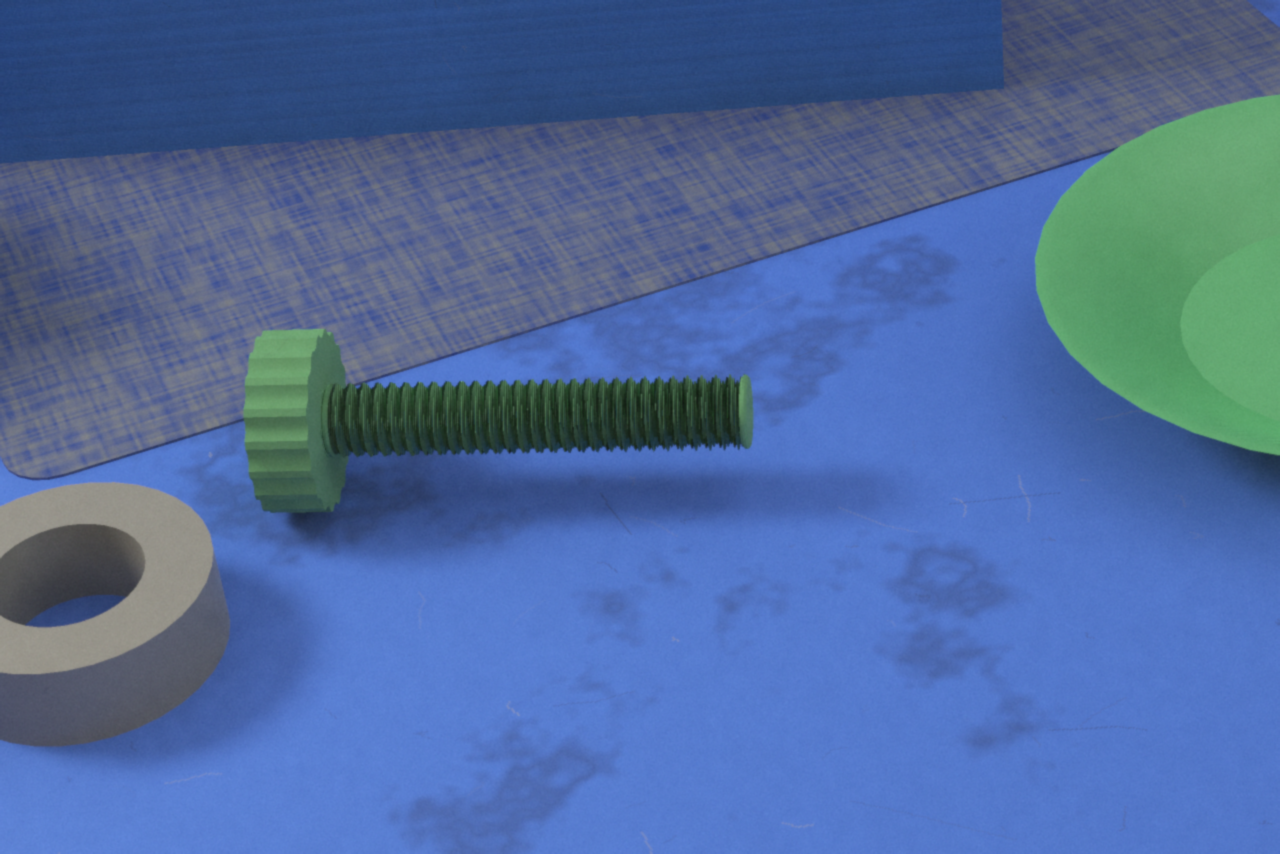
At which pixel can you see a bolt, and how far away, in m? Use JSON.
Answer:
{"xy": [344, 421], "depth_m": 0.637}

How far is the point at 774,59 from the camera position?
753 millimetres

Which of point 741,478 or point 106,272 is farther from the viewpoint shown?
point 106,272

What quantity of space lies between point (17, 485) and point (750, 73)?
21.0 centimetres

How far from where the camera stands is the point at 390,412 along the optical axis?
636mm

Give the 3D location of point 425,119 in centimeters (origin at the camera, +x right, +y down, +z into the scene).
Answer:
(-5.4, -7.7, 76.6)

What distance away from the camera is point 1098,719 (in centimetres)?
57.6

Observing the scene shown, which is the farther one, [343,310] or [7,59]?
[7,59]

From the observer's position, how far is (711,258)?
27.96 inches

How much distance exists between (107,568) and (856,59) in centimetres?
23.6

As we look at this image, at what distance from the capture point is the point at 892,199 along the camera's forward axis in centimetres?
72.2

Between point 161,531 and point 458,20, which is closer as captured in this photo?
point 161,531

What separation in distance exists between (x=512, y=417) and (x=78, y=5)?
0.620ft

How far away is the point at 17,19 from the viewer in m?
0.75

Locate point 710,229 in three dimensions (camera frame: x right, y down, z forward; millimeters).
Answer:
(17, -46, 720)

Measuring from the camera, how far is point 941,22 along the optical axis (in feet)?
2.45

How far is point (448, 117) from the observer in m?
0.77

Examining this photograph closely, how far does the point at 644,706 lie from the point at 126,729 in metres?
0.10
